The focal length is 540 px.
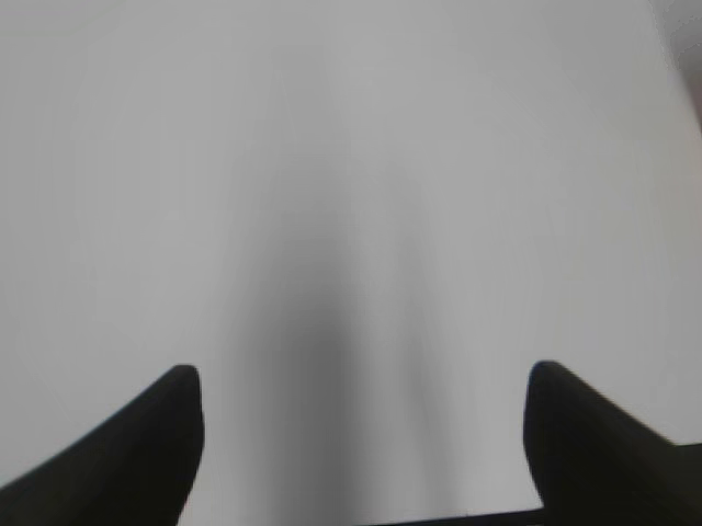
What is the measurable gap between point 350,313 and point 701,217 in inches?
8.69

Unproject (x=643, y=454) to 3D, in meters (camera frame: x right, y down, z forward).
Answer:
(0.044, 0.031, 0.081)

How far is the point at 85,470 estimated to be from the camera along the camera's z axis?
79mm

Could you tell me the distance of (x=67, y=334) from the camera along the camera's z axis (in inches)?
13.75

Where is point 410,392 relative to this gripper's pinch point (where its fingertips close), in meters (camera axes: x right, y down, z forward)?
(0.032, 0.050, 0.192)

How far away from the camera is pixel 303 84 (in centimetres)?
39.8

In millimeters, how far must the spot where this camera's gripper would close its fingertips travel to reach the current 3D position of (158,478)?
44

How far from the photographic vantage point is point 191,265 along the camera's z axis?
1.170ft

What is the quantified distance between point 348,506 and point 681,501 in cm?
25.4

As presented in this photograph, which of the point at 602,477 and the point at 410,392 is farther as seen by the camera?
the point at 410,392

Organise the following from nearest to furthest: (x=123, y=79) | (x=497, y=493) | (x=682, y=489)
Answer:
(x=682, y=489)
(x=497, y=493)
(x=123, y=79)

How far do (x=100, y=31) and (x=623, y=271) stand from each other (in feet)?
1.401

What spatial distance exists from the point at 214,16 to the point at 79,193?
0.569ft

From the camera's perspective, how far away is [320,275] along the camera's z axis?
344mm

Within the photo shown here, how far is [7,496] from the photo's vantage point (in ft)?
0.240

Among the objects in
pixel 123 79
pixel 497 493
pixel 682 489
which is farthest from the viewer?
pixel 123 79

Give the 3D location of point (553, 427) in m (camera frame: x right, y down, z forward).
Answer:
(0.039, 0.035, 0.104)

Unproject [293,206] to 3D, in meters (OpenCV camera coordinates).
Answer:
(-0.039, -0.026, 0.364)

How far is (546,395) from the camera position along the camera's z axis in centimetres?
10.6

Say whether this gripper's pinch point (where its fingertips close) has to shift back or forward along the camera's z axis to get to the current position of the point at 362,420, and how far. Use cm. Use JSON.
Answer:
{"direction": "forward", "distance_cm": 19.0}

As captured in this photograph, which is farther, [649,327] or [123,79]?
[123,79]

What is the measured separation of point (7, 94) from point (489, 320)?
403mm

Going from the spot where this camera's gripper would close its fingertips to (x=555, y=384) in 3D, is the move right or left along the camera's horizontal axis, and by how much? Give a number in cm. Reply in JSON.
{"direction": "right", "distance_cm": 3.7}

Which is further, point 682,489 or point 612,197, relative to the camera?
point 612,197

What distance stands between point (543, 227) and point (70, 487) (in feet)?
1.020

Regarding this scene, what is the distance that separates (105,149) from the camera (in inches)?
15.66

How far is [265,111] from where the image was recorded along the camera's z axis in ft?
1.292
